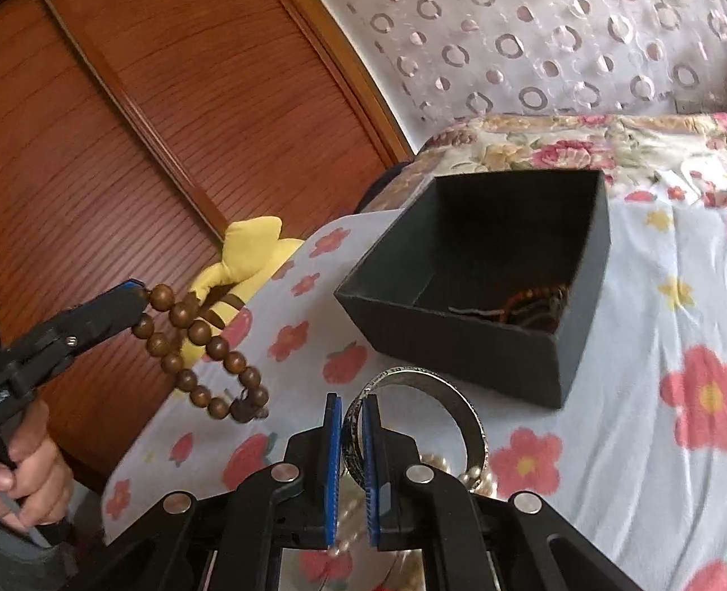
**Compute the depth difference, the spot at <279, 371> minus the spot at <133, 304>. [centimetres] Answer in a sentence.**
The camera's distance to the spot at <279, 371> is greater than its distance to the spot at <133, 304> by 13.7 centimetres.

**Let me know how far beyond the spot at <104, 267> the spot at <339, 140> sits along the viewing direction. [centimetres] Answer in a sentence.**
In this image, the spot at <339, 140> is behind the spot at <104, 267> by roughly 46.1 centimetres.

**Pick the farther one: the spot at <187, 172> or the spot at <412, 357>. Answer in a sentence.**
Comparing the spot at <412, 357> and the spot at <187, 172>, the more distant object is the spot at <187, 172>.

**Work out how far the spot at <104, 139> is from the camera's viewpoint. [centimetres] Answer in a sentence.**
The z-distance from the camera to the spot at <104, 139> is 60.7 centimetres.

